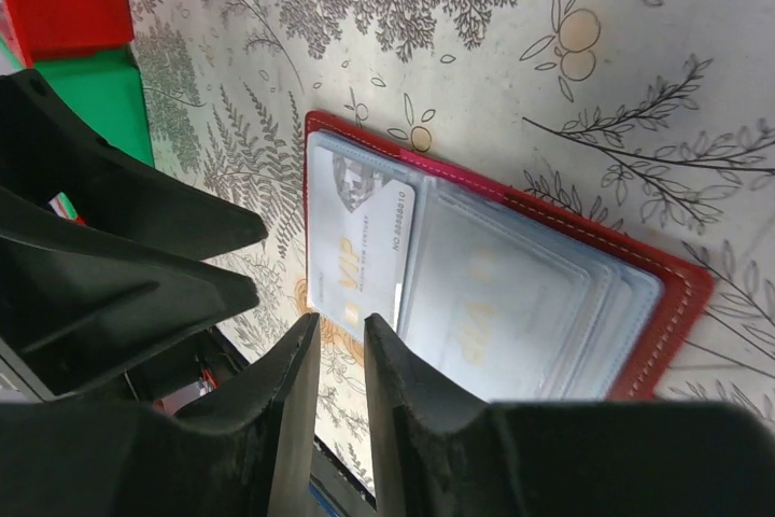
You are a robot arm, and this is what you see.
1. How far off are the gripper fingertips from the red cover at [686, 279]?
9.3 cm
